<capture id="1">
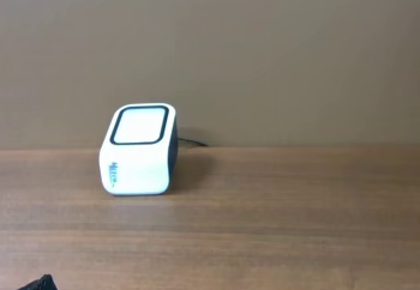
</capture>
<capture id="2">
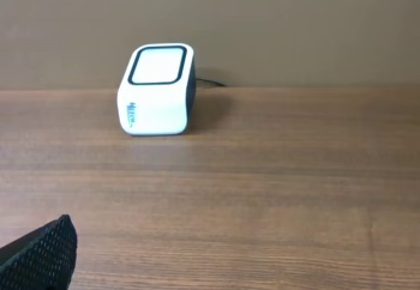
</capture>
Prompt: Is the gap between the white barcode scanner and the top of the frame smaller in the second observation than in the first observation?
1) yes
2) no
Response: 1

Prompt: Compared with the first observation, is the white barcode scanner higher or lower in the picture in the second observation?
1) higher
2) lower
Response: 1

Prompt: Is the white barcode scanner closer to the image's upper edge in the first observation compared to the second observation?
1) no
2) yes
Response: 1

